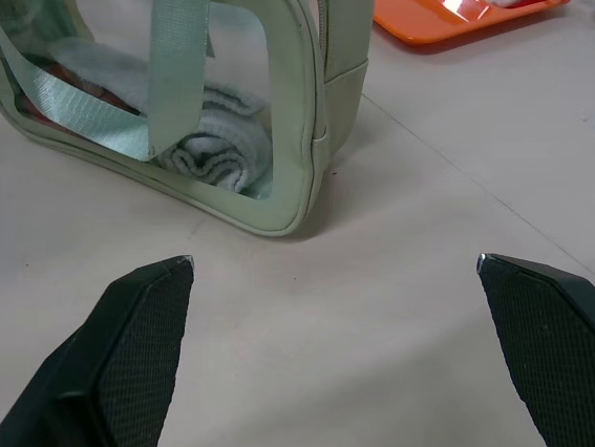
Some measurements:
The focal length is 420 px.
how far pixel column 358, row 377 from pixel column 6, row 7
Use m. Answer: 0.275 m
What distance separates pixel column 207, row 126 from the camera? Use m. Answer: 0.227 m
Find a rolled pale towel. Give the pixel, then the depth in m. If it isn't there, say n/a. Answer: column 214, row 152, 0.234 m
